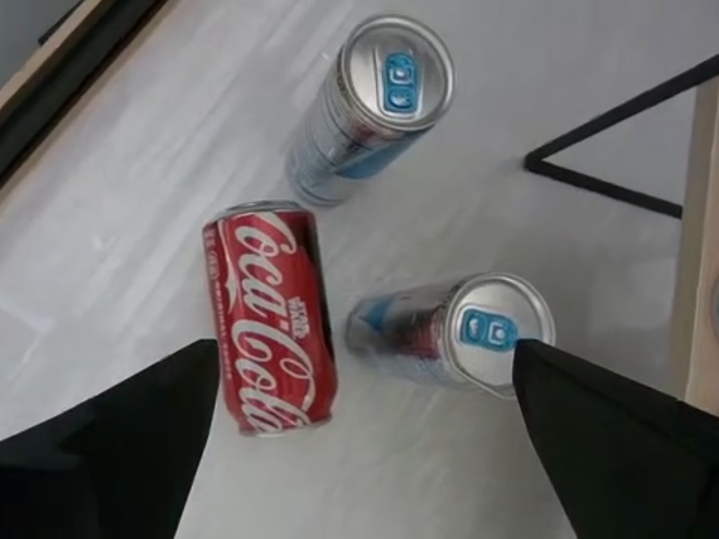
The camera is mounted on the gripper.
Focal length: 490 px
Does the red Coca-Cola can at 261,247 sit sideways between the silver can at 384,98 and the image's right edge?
No.
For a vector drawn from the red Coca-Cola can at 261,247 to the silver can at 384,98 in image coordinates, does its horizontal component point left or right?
Right.
